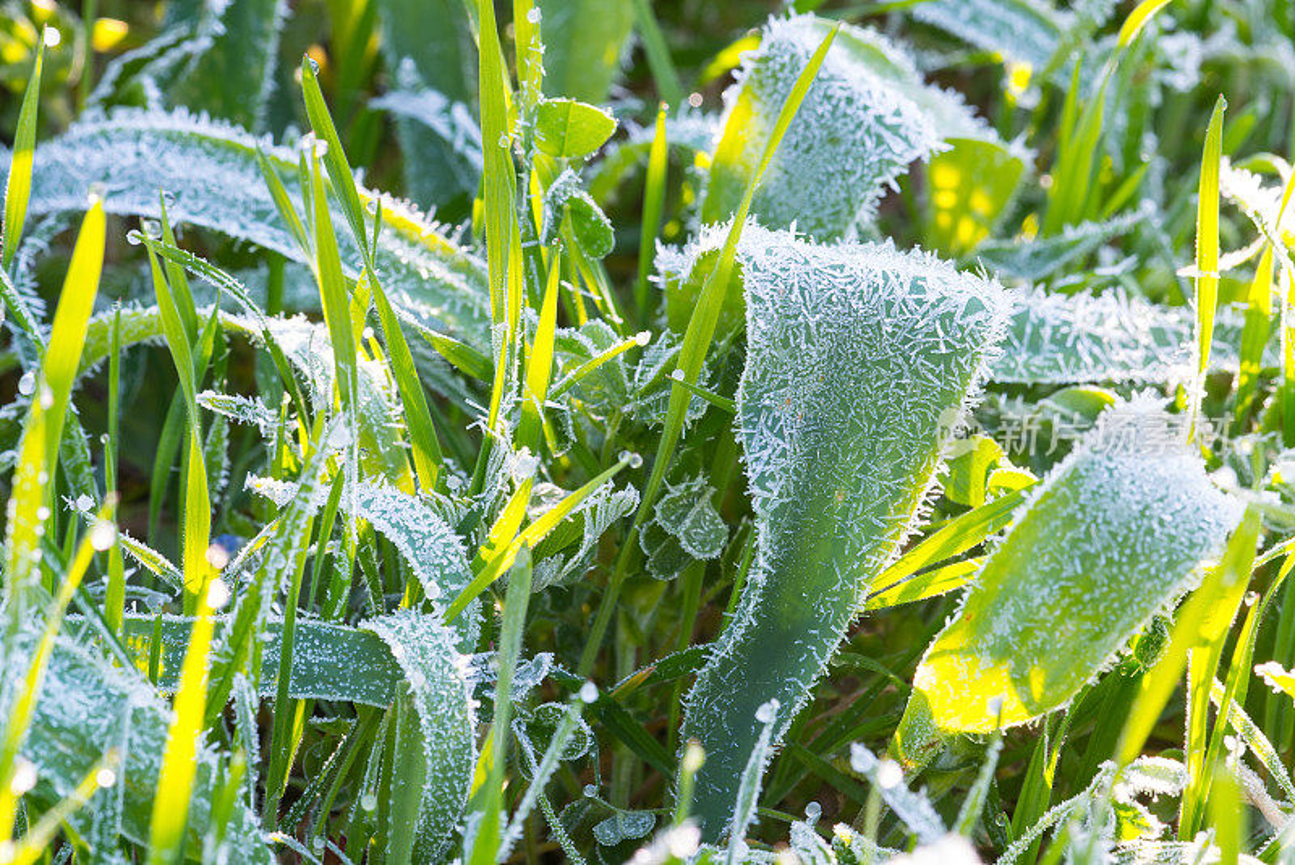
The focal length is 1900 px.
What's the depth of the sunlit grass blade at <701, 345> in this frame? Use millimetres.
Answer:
290 millimetres.
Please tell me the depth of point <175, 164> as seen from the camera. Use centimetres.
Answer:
34.8 centimetres.
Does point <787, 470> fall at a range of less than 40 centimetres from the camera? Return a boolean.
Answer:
True
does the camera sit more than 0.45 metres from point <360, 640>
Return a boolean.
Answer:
False
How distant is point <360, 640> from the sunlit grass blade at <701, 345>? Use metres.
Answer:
0.068 metres.
